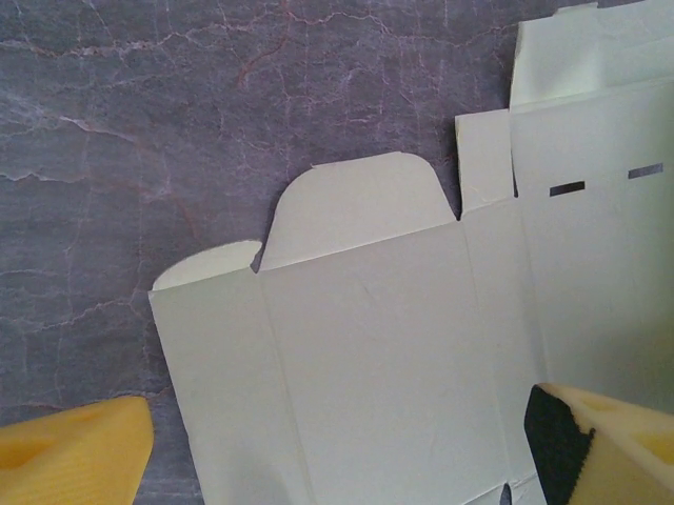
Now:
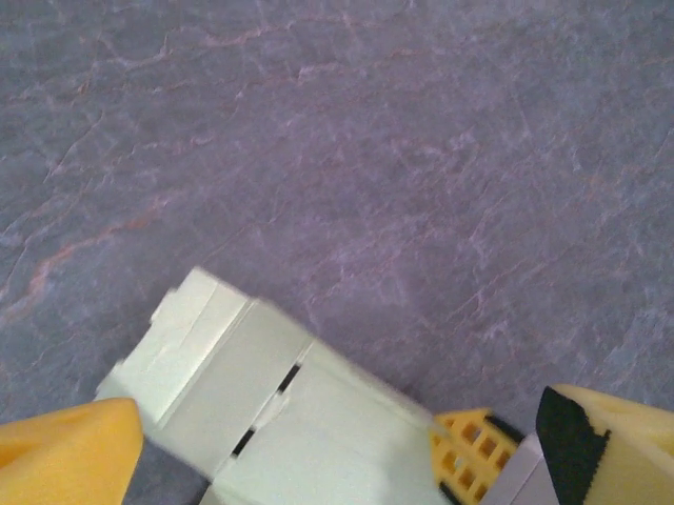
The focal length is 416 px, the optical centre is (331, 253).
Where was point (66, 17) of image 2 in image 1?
out of view
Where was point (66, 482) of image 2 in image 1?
on the gripper
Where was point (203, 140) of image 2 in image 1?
out of view
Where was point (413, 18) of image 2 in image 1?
out of view
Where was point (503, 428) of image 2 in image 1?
moved
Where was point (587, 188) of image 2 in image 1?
out of view
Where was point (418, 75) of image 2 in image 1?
out of view
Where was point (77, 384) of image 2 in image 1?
[351, 73]
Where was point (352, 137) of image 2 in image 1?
out of view
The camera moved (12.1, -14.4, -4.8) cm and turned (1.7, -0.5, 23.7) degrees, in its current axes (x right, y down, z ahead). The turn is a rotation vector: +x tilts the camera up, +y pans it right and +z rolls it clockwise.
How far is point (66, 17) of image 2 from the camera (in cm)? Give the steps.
Match in image 1: out of view, so can't triangulate
Depth by eye ≈ 25.6 cm
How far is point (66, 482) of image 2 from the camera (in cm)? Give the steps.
Match in image 1: it moves with the camera, so can't triangulate
Depth by eye ≈ 7.0 cm
